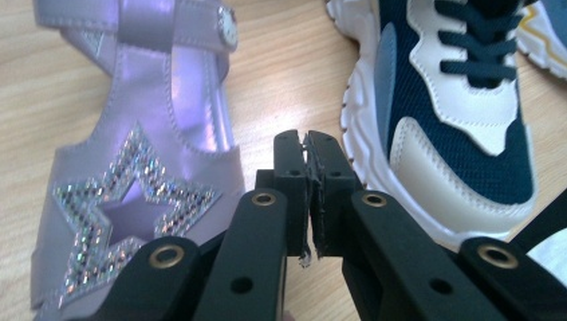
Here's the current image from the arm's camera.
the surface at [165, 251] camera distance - 2.4 in
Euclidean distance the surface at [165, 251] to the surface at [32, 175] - 4.1 in
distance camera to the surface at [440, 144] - 4.9 in
